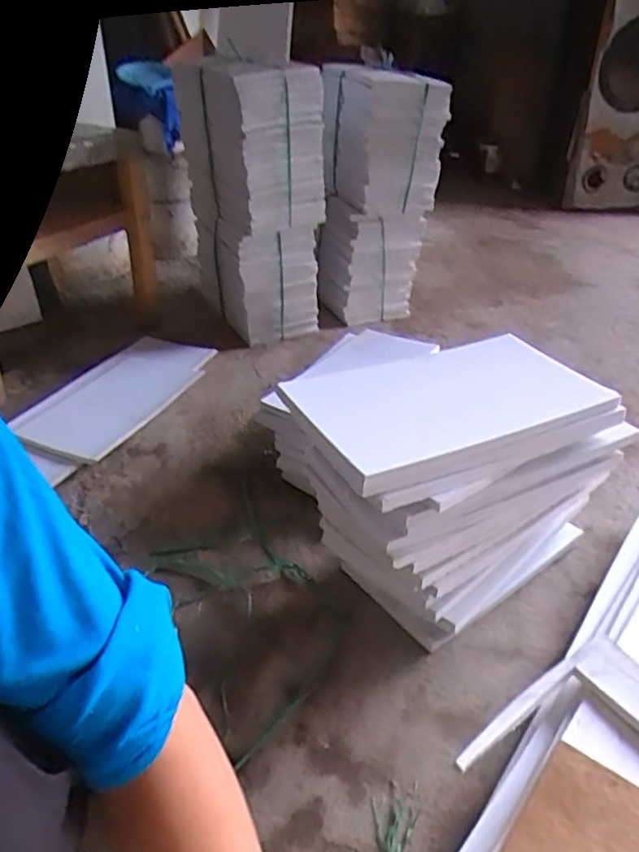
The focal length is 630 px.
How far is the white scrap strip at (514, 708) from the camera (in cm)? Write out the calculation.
Edge pixels: (458, 768), (570, 661)
Actual size ≈ 13.4 cm
Size in pixels = √((570 − 458)² + (768 − 661)²) = 155 px
Depth = focal length × actual size / size in pixels = 630 × 13.4 / 155 = 54.5 cm
